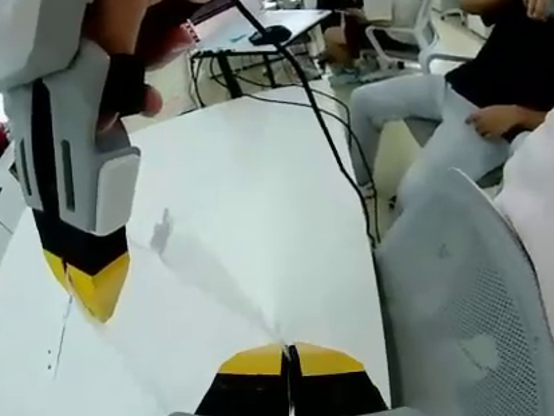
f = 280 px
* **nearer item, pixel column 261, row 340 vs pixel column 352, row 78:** pixel column 261, row 340
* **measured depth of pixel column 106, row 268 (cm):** 10.2
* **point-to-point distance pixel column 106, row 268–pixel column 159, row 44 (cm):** 10.1
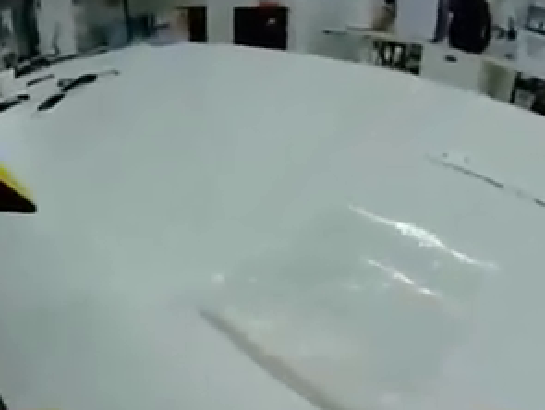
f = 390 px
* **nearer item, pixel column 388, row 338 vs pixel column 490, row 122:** pixel column 388, row 338
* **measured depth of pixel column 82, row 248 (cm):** 34.1
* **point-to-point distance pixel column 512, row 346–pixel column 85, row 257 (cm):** 37.0
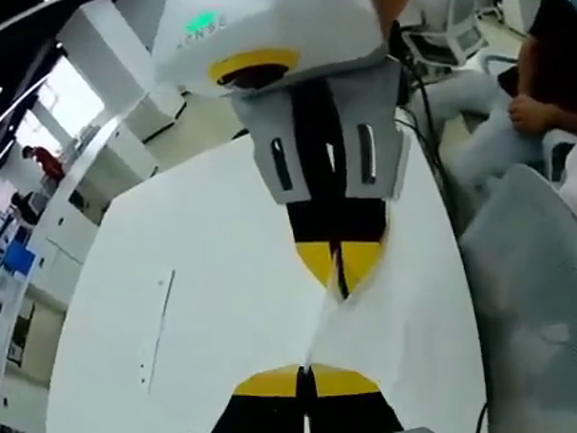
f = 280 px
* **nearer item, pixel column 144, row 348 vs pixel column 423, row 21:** pixel column 144, row 348
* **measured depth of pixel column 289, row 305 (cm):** 43.2
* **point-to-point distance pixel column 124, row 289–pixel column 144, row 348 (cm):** 22.4
